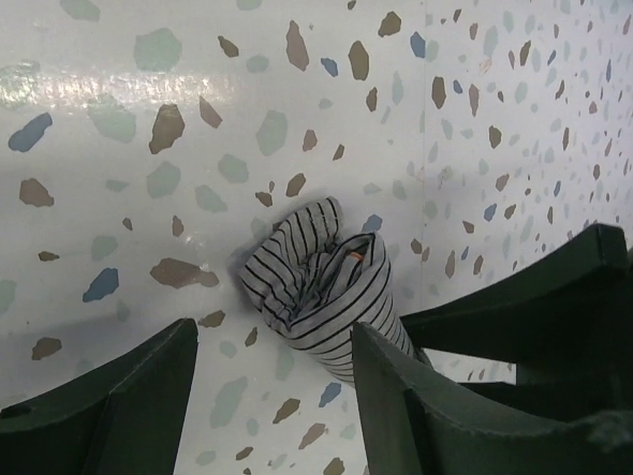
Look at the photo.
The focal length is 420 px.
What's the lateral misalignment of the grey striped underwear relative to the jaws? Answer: right 0.017 m
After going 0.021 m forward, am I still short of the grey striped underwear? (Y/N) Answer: Y
